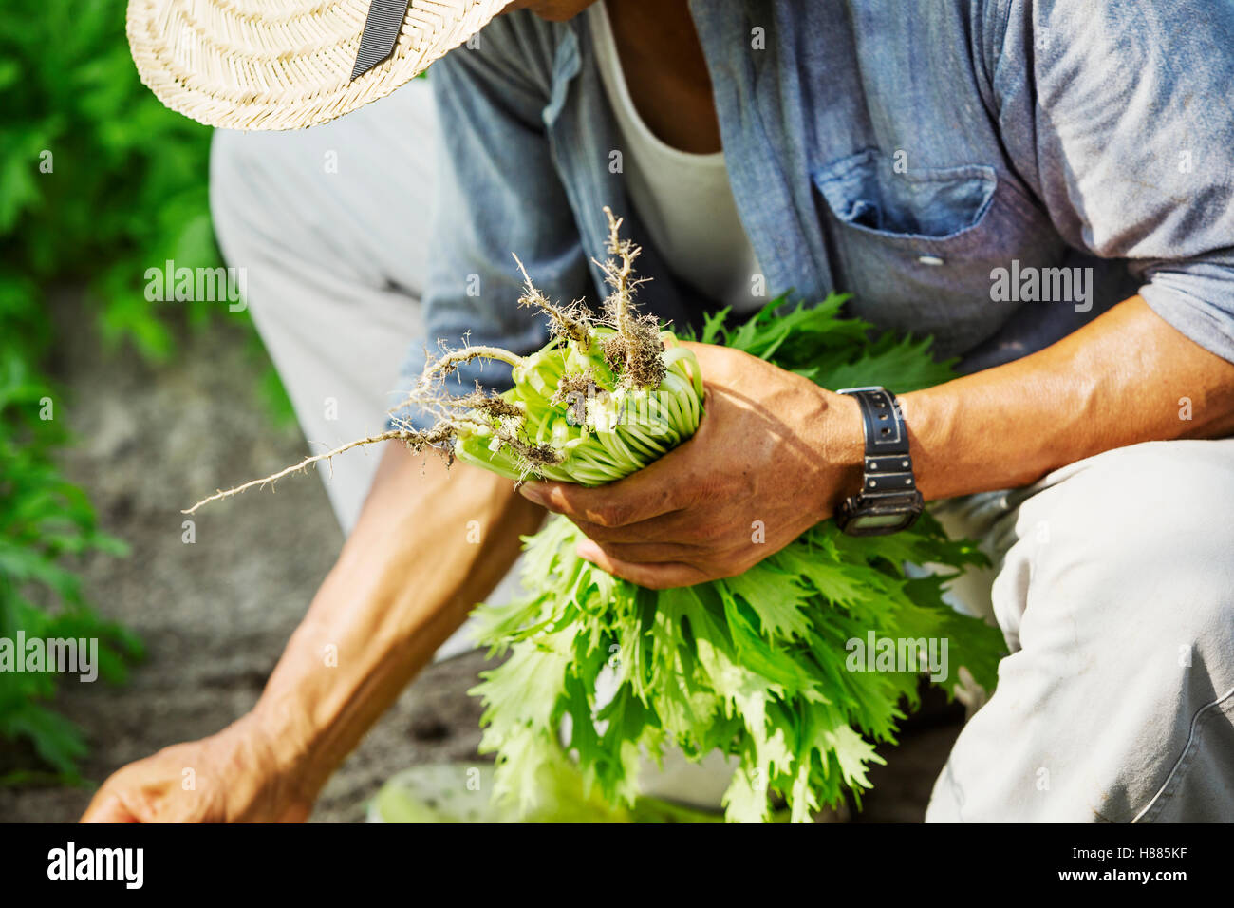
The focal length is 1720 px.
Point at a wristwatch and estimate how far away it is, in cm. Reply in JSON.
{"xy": [881, 471], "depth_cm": 80.2}
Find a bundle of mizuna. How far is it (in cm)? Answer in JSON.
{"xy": [719, 629], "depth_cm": 84.3}
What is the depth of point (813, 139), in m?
0.865
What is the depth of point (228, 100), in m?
0.794
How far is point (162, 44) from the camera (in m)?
0.834
